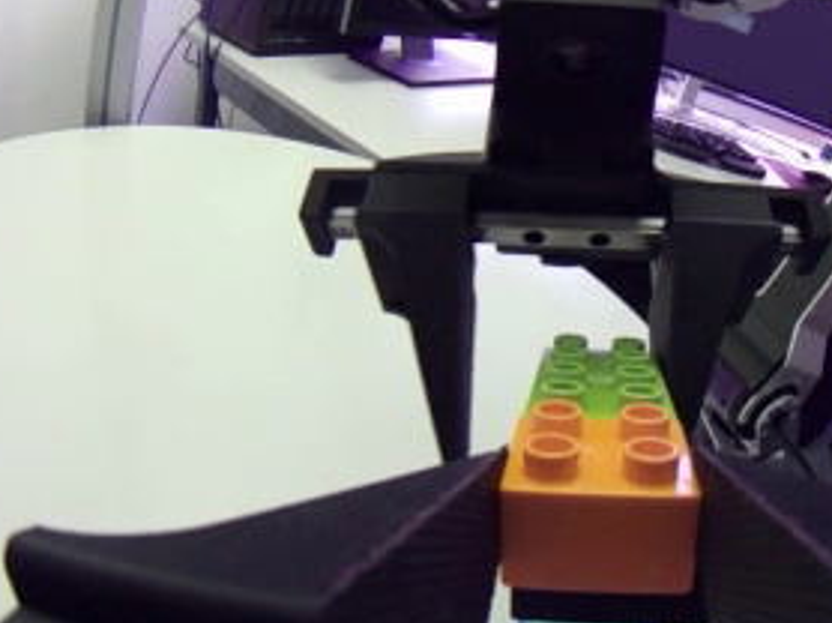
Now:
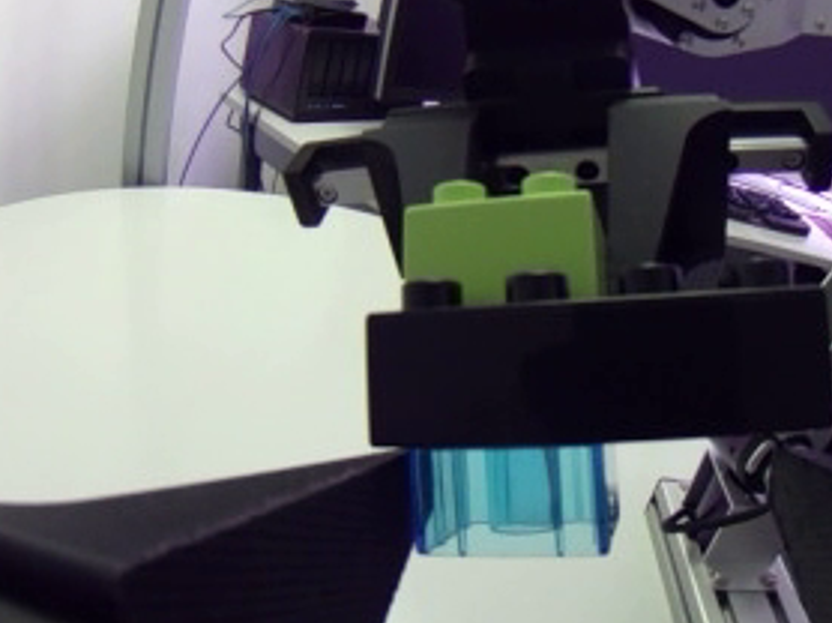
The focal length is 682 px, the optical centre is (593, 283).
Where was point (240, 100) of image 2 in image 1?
[201, 34]
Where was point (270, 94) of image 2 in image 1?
[232, 28]
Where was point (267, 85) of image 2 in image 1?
[229, 19]
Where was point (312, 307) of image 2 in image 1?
[286, 250]
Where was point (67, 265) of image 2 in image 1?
[34, 213]
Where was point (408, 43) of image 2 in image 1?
out of view
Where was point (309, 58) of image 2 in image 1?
out of view
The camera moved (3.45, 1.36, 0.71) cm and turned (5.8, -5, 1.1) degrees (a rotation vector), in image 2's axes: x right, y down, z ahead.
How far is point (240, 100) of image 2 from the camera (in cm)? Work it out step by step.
In image 1: (201, 34)
Lens distortion: too large to triangulate
Depth ≈ 127.5 cm
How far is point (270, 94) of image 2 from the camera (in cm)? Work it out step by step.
In image 1: (232, 28)
Lens distortion: too large to triangulate
Depth ≈ 123.2 cm
